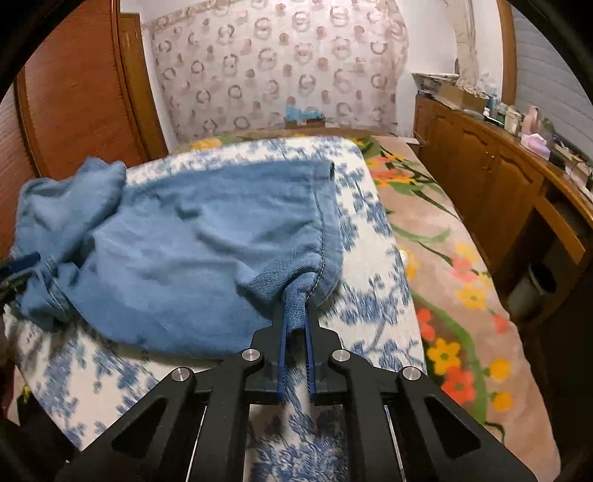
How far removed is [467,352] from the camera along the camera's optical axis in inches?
11.99

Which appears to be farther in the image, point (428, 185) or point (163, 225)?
point (428, 185)

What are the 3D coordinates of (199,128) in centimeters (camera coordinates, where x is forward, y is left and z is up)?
(184.0, 89.7, 119.6)

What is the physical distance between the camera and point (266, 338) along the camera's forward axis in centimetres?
9.5

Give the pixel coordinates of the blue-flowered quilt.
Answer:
[373,307]

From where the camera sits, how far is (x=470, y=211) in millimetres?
1021

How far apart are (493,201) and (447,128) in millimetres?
623

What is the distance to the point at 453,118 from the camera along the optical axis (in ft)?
3.25

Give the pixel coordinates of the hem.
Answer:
(326, 237)

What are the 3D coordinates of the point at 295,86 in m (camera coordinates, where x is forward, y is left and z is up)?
(1.540, 0.000, 1.366)

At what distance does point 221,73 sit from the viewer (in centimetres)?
146.3

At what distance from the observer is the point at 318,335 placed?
0.10m

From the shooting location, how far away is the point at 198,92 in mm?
1582

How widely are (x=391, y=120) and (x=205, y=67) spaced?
5.399 feet

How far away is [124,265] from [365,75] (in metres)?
1.98

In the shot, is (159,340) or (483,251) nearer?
(159,340)

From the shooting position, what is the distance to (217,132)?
186.9 centimetres

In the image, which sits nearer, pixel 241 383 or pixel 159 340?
pixel 241 383

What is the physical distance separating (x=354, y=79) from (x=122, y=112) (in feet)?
5.42
